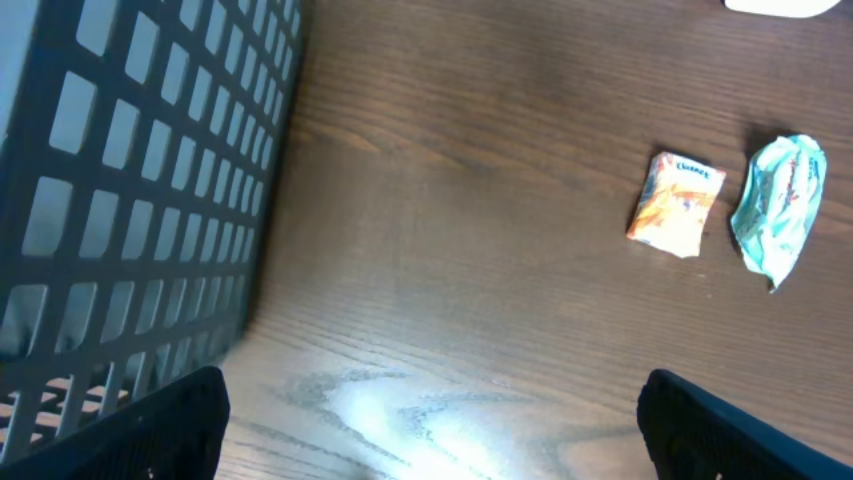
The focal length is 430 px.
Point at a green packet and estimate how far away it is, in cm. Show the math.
Pixel: (775, 215)
Endpoints: (755, 270), (801, 135)
Span in the image = sqrt((801 - 755)**2 + (270 - 135)**2) = 143 px
Real span ~ 11.3 cm
Depth = focal length * real span / span in the image = 430 * 11.3 / 143 = 34.0 cm
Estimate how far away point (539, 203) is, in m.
0.374
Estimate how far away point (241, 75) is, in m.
0.260
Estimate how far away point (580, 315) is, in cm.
36.6
